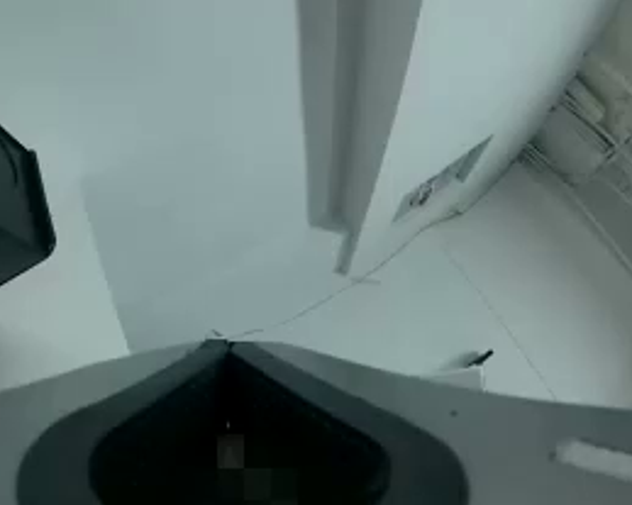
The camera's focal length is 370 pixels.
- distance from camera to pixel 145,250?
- ~102 cm.
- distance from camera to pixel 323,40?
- ~70 cm.
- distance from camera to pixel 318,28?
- ~66 cm.
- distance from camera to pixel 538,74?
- ~125 cm.
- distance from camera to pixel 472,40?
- ~75 cm.
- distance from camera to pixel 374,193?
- ~118 cm.
